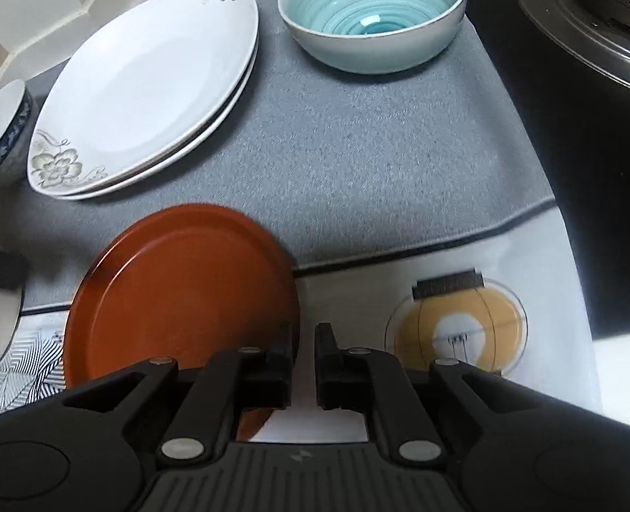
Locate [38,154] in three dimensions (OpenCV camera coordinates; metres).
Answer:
(-0.224, -0.080, 0.265)

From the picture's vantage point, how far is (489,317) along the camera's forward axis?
0.540 feet

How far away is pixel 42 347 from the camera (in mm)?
225

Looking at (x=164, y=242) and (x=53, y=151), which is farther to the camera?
(x=53, y=151)

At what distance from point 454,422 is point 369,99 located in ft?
0.650

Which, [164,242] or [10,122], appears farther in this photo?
[10,122]

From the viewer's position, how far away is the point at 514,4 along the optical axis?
0.229 metres

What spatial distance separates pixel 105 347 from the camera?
0.184 meters

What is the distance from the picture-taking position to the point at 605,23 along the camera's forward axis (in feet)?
0.625

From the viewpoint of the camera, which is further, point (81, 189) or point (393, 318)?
point (81, 189)

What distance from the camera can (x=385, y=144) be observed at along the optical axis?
0.210 m

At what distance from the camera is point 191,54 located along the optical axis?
284mm

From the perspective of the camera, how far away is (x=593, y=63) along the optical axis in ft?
0.631

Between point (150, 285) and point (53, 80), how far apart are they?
1.155 ft

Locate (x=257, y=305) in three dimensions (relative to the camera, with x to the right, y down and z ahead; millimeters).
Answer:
(-25, 22, 175)

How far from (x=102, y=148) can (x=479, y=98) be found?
267mm

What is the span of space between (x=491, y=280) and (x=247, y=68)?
7.34 inches
